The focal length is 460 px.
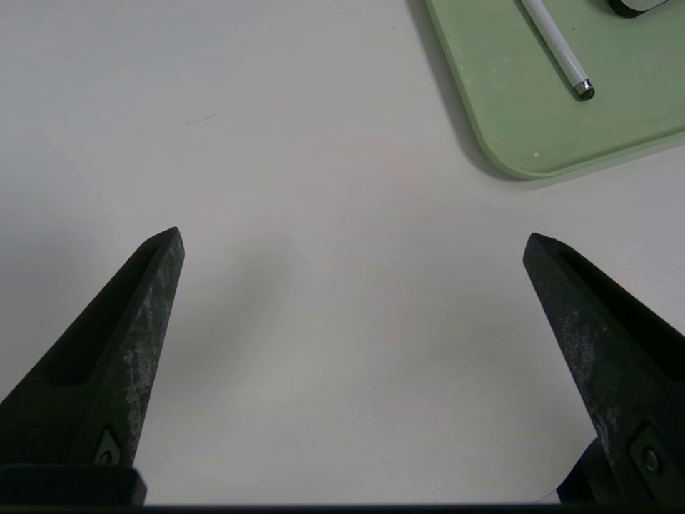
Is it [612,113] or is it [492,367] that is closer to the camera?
[492,367]

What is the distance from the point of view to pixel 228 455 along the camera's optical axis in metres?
0.24

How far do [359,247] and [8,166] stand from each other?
20.5 centimetres

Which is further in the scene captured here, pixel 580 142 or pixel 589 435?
pixel 580 142

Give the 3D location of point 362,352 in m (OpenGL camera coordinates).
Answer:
(0.011, -0.052, -0.253)

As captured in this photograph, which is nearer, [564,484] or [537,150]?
[564,484]

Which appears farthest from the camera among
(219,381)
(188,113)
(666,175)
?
(666,175)

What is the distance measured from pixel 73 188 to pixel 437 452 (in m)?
0.25

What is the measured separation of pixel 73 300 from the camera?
242mm

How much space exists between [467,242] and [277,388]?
0.441 ft

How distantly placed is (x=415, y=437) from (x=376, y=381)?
0.118 feet

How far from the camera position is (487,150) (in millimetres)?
269

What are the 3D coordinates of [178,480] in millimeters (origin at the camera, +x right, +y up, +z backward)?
(-86, -117, -234)

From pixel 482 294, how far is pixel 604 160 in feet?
0.35

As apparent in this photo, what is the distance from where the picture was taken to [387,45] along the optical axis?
11.09 inches

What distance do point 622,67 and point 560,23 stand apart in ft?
0.15

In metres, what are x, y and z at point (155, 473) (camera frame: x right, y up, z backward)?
(-0.098, -0.113, -0.234)

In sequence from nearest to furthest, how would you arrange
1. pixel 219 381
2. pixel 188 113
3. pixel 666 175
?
pixel 219 381, pixel 188 113, pixel 666 175

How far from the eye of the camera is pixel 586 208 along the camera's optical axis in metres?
0.28

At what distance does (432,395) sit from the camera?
25.3 centimetres

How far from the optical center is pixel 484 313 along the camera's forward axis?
0.862ft

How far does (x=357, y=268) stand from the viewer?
260mm

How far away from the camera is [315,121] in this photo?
27.0cm
